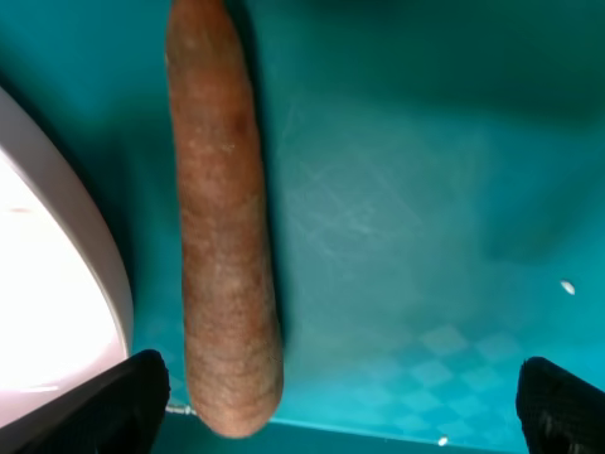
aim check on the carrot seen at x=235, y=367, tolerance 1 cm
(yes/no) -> No.
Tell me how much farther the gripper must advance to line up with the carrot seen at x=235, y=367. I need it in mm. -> Around 10 mm.
